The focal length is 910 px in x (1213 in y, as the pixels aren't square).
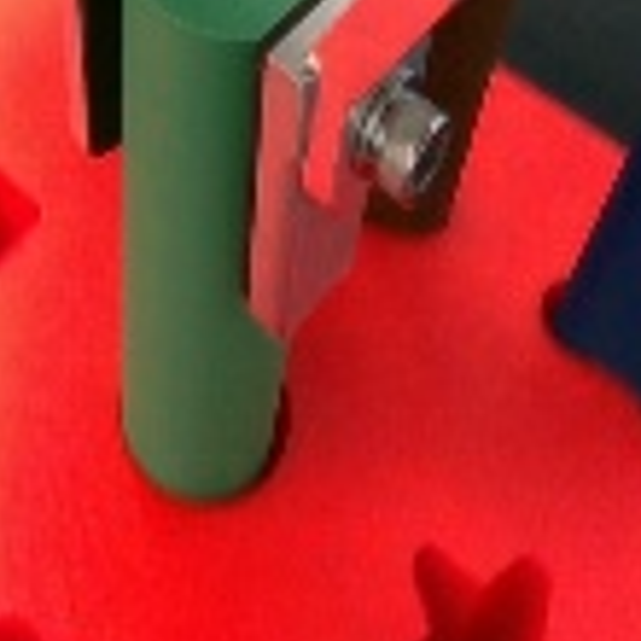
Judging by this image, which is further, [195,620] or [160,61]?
[195,620]

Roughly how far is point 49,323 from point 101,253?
0.019 meters

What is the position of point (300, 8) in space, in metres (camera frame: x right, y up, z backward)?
(-0.003, 0.031, -0.125)

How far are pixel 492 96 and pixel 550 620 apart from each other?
0.112 metres

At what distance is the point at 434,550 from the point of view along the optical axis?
0.182 metres

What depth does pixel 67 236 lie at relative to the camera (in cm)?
20.3

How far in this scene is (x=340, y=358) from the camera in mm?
200

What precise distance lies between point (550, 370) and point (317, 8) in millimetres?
108

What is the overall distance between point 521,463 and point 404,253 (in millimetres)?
46

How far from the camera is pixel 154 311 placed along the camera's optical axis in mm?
153

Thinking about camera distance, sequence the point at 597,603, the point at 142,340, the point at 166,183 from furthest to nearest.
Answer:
the point at 597,603, the point at 142,340, the point at 166,183

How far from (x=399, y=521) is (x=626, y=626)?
0.144 feet

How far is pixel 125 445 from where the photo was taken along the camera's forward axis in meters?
0.180

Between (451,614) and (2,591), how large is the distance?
8.8 cm

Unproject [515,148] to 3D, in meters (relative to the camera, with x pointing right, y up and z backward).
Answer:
(0.048, 0.032, -0.241)

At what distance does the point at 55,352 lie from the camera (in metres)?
0.188

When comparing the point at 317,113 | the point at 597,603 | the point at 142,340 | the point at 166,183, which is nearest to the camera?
the point at 317,113

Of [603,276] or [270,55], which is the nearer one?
[270,55]

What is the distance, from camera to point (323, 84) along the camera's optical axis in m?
0.113

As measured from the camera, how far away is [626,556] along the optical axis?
0.189 metres

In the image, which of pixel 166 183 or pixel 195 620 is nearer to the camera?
pixel 166 183

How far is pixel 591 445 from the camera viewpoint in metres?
0.200

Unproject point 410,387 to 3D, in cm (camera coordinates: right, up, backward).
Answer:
(1.9, -1.1, -19.9)
